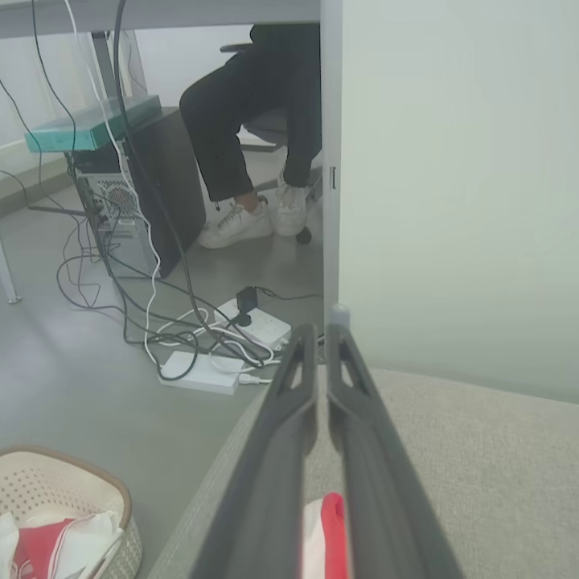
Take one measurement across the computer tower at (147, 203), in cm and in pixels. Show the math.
Actual size ≈ 43.6 cm
Edge pixels: (124, 138), (171, 270)
Size in the image = √((171 - 124)² + (270 - 138)²) = 140 px
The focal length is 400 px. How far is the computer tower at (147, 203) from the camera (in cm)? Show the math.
Depth = focal length · actual size / size in the image = 400 · 43.6 / 140 = 124.6 cm
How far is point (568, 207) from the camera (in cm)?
54.9
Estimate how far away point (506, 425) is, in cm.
38.6
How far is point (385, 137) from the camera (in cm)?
57.6
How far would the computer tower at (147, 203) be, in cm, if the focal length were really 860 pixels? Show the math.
Depth = focal length · actual size / size in the image = 860 · 43.6 / 140 = 267.8 cm
